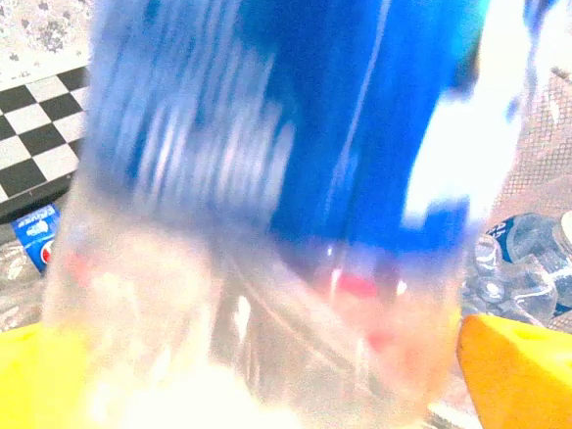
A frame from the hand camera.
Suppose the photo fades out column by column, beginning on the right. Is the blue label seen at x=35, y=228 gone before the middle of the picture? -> no
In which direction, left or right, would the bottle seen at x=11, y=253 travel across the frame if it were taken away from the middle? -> left
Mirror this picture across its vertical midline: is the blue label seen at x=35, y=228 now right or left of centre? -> right
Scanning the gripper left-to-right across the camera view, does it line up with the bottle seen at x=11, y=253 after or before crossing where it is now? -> before
